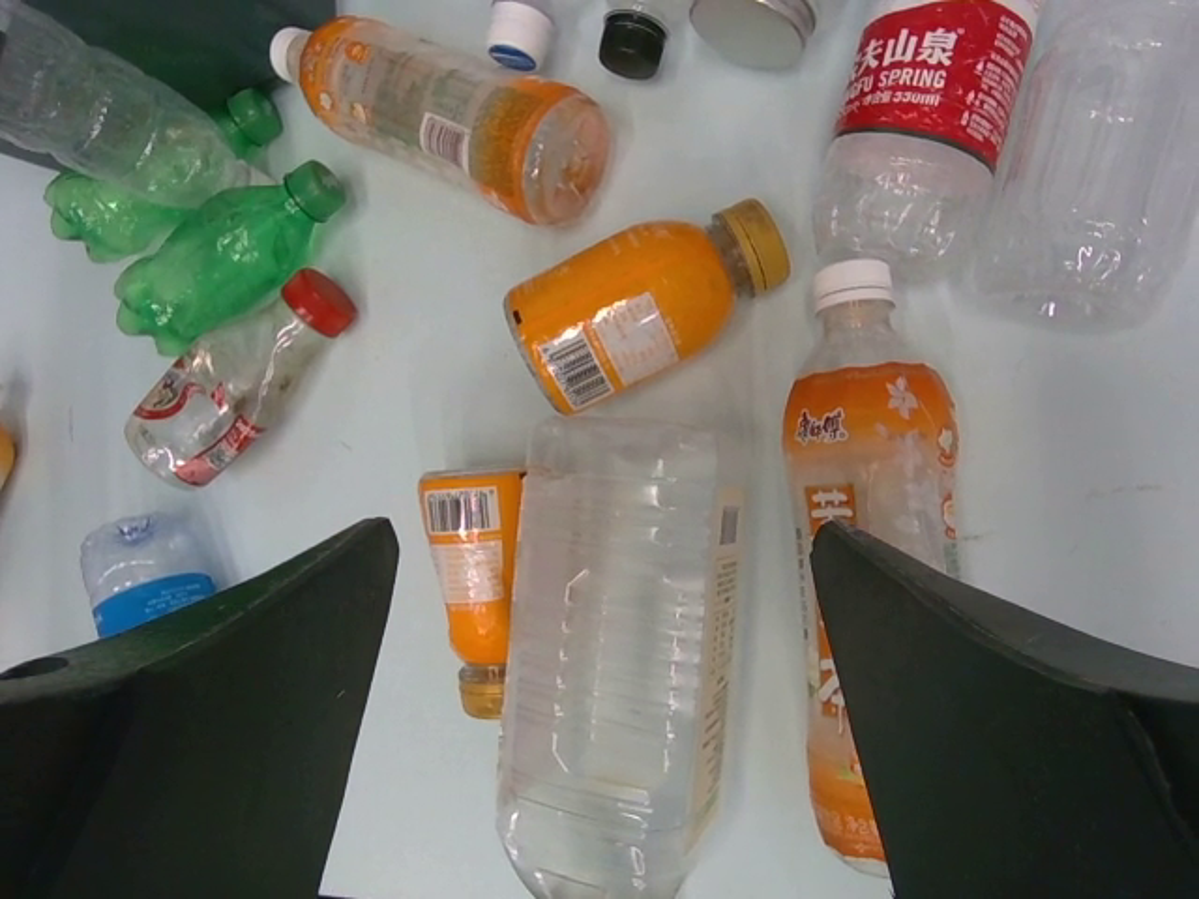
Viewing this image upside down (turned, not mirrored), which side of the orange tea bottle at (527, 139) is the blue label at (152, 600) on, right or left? right
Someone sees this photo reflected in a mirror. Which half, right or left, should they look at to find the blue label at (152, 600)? right
